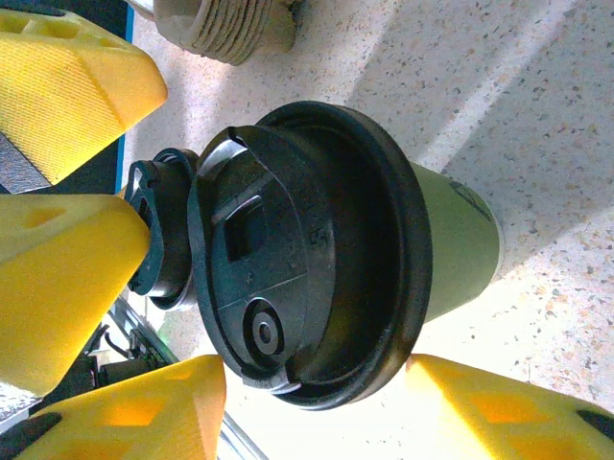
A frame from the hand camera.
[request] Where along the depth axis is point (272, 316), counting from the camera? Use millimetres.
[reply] roughly 96 millimetres
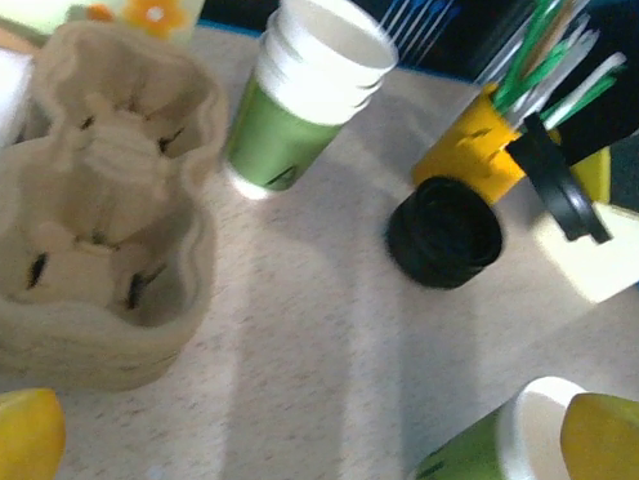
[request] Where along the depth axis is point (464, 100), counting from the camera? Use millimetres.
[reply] roughly 766 millimetres
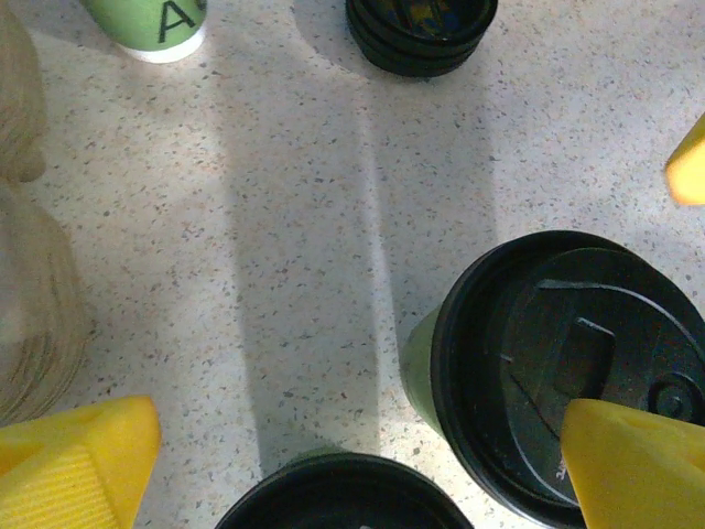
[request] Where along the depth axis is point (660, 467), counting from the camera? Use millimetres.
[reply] roughly 64 millimetres
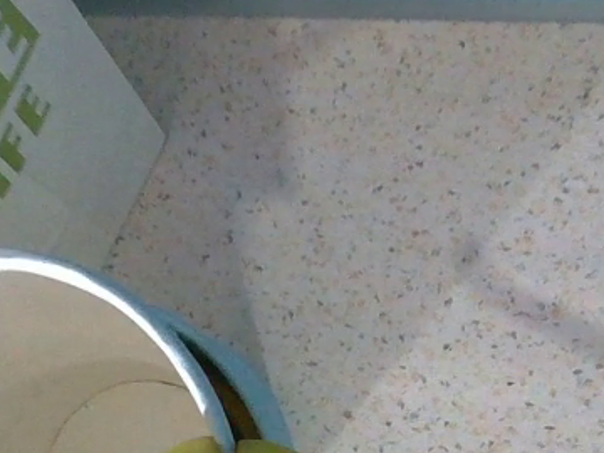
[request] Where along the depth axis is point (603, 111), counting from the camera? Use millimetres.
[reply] roughly 296 millimetres
